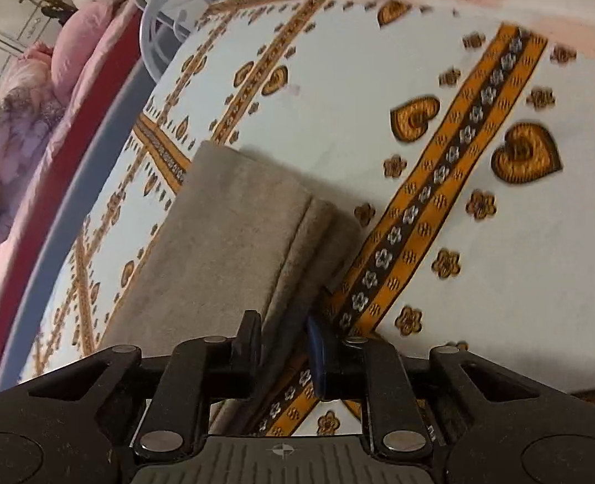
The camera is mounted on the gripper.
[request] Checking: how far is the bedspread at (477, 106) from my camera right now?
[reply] 6.2 inches
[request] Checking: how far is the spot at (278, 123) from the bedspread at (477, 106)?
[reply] 5.5 inches
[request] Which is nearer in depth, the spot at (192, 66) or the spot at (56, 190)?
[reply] the spot at (192, 66)
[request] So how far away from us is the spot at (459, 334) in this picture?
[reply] 5.2 inches
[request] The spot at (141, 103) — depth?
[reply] 41.0 inches
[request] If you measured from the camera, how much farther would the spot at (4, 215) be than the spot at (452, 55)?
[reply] 38.3 inches
